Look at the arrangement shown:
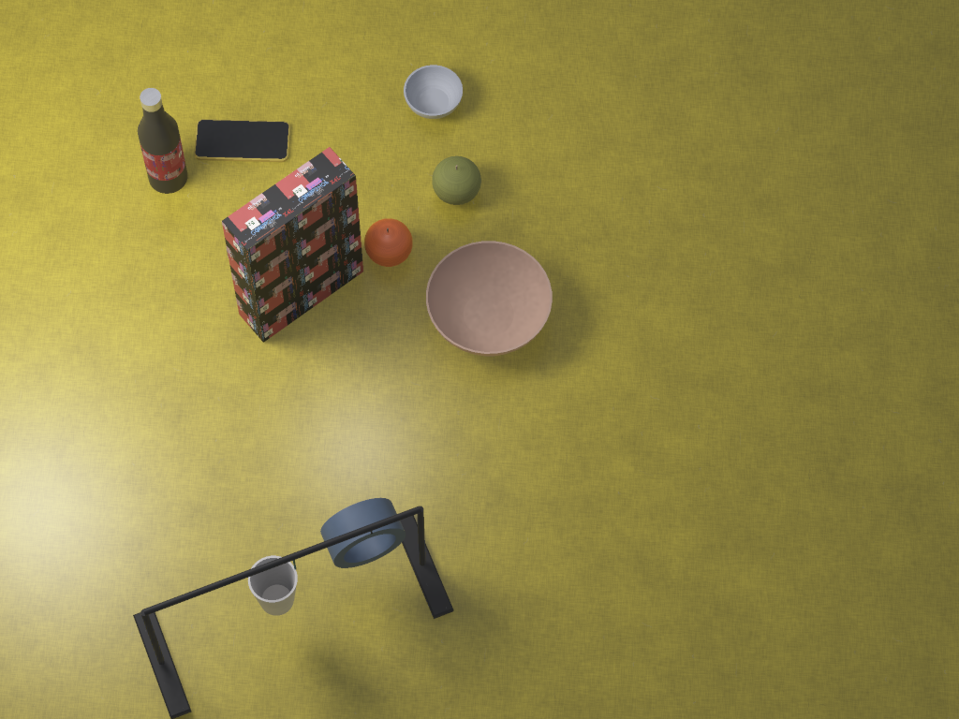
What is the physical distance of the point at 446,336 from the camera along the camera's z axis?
3523 mm

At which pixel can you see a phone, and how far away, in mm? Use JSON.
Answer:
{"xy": [242, 140], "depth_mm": 3722}

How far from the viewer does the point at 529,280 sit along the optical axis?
360.1 centimetres

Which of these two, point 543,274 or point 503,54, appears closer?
point 543,274

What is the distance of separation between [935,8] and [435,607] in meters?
1.268

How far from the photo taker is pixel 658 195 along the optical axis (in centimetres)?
369.5

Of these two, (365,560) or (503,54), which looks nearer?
(365,560)

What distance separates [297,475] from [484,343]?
34.0 cm

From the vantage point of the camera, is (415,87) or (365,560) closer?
(365,560)

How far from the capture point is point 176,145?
3.591 metres

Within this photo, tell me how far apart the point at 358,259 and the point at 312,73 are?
0.364 meters

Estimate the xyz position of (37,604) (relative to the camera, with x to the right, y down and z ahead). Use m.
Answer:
(-0.618, 0.343, 3.410)

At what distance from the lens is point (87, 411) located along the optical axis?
353.6cm

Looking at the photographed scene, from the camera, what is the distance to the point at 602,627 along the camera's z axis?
3400 millimetres

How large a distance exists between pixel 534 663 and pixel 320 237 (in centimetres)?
66.9

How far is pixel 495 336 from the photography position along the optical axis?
358.7 cm

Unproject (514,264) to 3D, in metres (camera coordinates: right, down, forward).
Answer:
(0.052, -0.141, 3.607)

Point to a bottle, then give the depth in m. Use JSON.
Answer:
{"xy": [161, 145], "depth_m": 3.565}

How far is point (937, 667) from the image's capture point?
337.8cm
